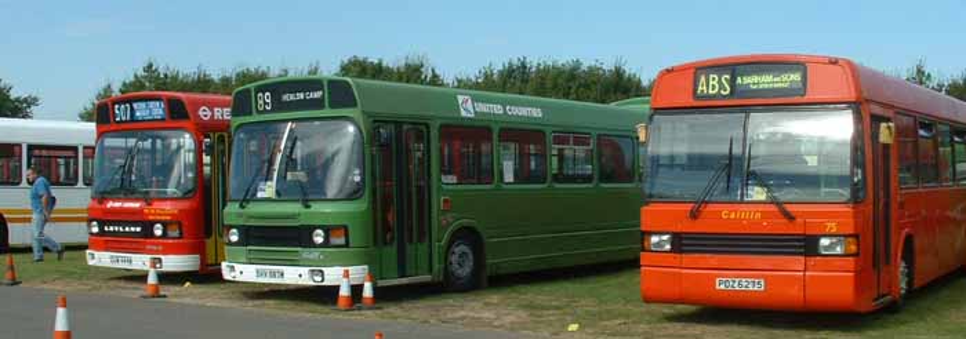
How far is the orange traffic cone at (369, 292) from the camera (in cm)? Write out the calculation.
Opposite edges: (368, 272), (368, 307)
True span ≈ 40.6 cm
Span in the image = 307 - 272 = 35 px
Focal length ≈ 1200 px
Distance = focal length × true span / span in the image = 1200 × 40.6 / 35 = 1392.0 cm
